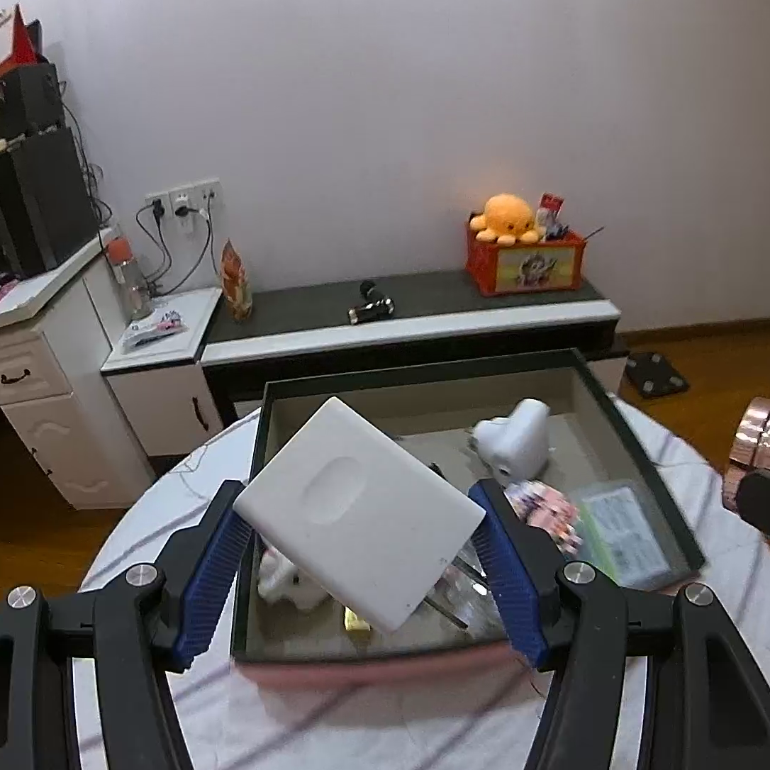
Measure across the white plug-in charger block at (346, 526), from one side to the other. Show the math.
Real span ≈ 3.8 cm
Opposite edges: (309, 575), (405, 451)
Apparent span = √((405 − 309)² + (575 − 451)²) = 157 px
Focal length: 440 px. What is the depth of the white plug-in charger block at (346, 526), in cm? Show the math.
Distance = focal length × real span / apparent span = 440 × 3.8 / 157 = 10.6 cm
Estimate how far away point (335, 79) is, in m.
1.025
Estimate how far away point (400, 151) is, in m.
1.165
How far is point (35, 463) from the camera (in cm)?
140.3
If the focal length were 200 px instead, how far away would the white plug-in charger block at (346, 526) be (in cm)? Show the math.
Distance = focal length × real span / apparent span = 200 × 3.8 / 157 = 4.8 cm
